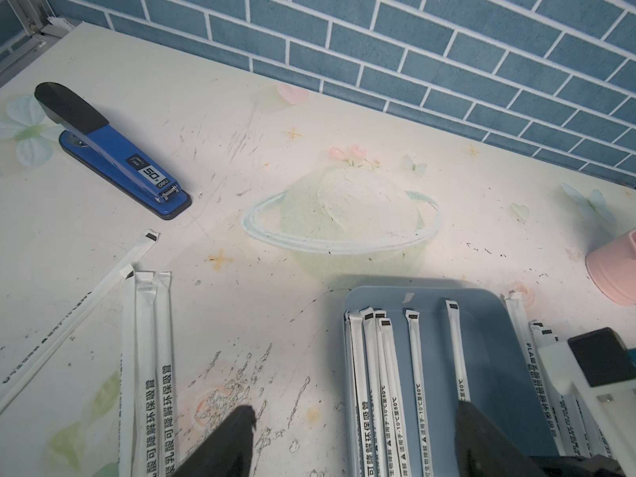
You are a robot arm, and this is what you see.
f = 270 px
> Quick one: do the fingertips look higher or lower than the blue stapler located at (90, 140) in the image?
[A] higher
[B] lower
[B] lower
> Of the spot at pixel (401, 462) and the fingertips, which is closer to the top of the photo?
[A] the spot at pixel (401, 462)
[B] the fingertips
[B] the fingertips
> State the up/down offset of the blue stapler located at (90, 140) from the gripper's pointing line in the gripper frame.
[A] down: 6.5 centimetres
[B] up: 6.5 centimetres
[B] up: 6.5 centimetres
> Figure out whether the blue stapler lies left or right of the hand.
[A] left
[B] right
[A] left
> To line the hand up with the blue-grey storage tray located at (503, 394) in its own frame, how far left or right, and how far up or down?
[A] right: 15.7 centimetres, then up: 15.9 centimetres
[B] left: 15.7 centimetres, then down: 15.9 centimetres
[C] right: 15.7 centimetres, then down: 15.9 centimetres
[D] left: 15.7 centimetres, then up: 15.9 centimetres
[C] right: 15.7 centimetres, then down: 15.9 centimetres
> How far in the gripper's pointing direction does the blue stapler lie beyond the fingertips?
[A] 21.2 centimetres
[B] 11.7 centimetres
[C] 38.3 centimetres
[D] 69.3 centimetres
[A] 21.2 centimetres
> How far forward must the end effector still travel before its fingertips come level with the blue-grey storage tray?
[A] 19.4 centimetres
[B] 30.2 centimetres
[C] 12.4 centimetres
[C] 12.4 centimetres
